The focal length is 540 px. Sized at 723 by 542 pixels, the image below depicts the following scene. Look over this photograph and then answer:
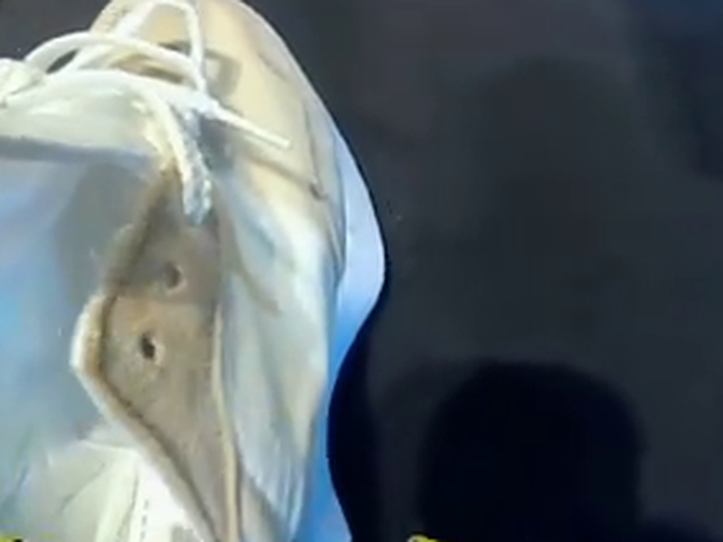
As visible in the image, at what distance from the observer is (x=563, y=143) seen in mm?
192

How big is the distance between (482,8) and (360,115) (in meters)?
0.08

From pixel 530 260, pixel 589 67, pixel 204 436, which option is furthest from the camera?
pixel 589 67

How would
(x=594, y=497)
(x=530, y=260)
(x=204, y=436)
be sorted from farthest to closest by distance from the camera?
(x=530, y=260)
(x=594, y=497)
(x=204, y=436)

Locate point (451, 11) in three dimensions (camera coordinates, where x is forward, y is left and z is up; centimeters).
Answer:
(21.9, -4.6, 11.5)

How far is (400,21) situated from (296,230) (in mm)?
141

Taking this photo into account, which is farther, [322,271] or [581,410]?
[581,410]

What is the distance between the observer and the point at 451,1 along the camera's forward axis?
0.22m

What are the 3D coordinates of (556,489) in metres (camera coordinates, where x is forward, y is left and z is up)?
(0.156, -0.067, -0.066)

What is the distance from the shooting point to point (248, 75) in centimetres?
14.5

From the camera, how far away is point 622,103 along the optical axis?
19.4cm

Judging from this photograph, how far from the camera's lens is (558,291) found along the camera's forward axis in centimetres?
17.6

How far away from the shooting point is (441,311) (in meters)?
0.18

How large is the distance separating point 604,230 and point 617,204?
1.2 centimetres

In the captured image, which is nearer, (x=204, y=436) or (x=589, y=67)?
(x=204, y=436)

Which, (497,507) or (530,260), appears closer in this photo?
(497,507)

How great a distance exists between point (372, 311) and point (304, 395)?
0.07m

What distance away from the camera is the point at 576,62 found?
0.20m

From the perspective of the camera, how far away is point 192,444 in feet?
0.25

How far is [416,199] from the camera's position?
194mm

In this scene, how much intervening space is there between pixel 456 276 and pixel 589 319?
0.05 meters

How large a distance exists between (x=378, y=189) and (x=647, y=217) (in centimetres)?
10.3

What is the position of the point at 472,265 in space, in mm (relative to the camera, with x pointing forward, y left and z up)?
(183, -38, 2)
